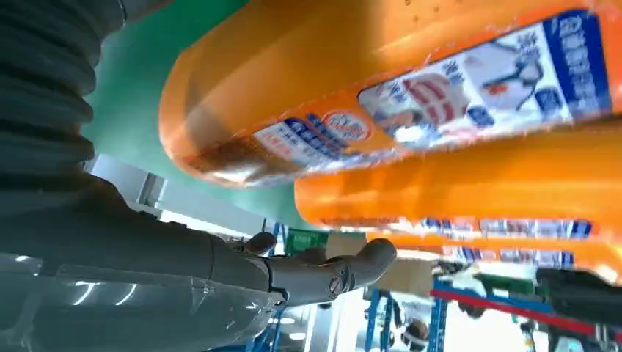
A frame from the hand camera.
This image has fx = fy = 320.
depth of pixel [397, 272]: 0.756 metres.
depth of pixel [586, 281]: 0.540 metres.
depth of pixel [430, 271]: 0.762 metres.
